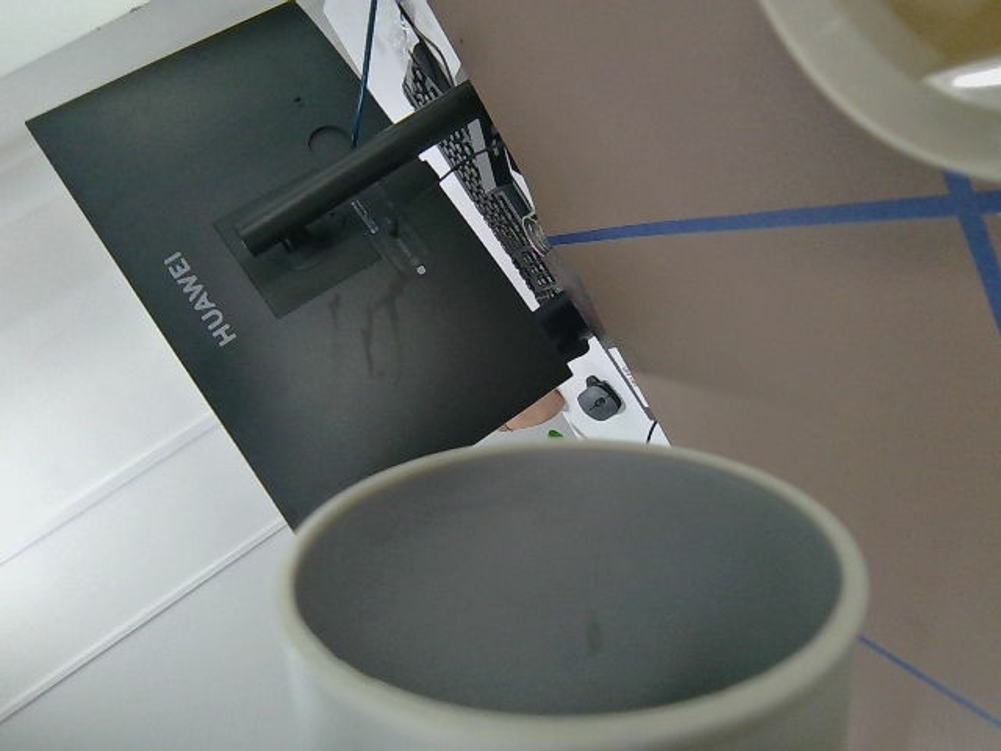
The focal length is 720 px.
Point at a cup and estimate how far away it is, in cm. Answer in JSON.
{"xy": [560, 595], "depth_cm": 14.5}
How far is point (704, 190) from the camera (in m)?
0.427
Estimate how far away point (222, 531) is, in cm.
244.2
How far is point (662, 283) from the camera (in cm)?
54.1
